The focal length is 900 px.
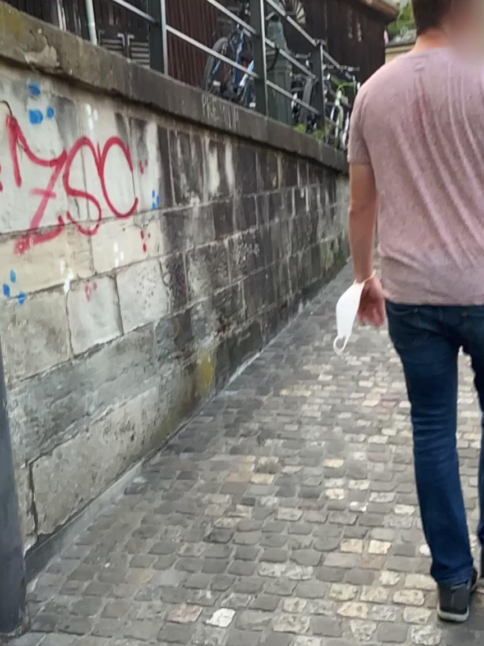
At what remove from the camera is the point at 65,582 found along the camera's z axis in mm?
3028

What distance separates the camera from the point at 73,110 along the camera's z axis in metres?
3.45

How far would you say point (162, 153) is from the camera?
4327 millimetres

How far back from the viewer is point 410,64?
8.01 ft

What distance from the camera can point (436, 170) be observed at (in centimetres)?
241

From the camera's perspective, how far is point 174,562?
3.11m

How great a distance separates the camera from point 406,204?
2480mm

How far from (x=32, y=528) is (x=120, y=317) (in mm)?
1013

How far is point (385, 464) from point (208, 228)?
5.70 feet

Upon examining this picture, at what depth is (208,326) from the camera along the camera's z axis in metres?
4.86

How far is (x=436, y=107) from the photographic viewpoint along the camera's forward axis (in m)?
2.38

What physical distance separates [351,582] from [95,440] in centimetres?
119

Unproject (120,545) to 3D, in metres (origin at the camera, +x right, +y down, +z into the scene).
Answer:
(-0.43, 0.79, 3.27)

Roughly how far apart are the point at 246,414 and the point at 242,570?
1.55 metres

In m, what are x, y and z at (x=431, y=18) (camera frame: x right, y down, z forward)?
(0.53, -0.85, 2.46)

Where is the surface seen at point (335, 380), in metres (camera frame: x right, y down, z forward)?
(0.51, 0.32, 4.94)
